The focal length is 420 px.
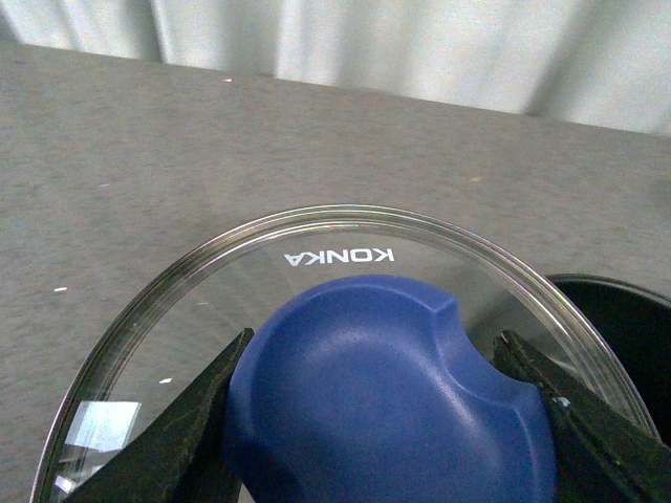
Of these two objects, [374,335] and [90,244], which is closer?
[374,335]

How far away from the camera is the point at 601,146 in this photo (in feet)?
1.457

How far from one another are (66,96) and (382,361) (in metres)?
0.492

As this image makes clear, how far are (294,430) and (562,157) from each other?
17.46 inches

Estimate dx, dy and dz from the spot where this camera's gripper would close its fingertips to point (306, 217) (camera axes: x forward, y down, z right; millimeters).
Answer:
(54, -36, -19)

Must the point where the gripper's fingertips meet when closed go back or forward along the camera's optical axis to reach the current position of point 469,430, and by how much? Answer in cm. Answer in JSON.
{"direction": "back", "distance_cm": 2.2}

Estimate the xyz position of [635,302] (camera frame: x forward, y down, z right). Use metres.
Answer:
(0.217, 0.023, 0.158)

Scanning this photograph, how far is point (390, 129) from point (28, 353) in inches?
14.23

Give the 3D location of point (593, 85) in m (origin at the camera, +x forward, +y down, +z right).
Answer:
(0.430, -0.179, 0.269)

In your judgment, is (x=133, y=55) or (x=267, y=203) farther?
(x=133, y=55)

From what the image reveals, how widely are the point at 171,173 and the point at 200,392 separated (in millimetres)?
337

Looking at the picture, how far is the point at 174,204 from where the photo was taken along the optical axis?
349 mm

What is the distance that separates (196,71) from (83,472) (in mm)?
464

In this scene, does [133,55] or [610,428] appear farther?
[133,55]

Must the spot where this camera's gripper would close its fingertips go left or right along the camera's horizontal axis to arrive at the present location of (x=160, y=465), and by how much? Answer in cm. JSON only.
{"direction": "left", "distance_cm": 3.4}

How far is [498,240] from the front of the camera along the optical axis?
34.7 centimetres

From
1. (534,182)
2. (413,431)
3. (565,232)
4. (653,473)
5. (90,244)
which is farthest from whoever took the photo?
(534,182)

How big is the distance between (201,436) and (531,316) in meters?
0.118

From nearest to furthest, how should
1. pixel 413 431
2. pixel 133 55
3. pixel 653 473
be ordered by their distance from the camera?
pixel 653 473 → pixel 413 431 → pixel 133 55

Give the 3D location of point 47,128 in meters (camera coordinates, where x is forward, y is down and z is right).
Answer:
(0.402, -0.126, -0.279)

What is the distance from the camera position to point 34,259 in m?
0.307

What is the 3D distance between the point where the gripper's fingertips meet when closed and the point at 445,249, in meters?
0.066

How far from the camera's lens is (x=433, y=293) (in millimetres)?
88

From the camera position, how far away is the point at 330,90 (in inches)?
18.58

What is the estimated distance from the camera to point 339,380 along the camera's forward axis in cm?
8.6

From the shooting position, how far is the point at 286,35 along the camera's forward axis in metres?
0.432

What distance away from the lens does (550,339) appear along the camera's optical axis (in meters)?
0.140
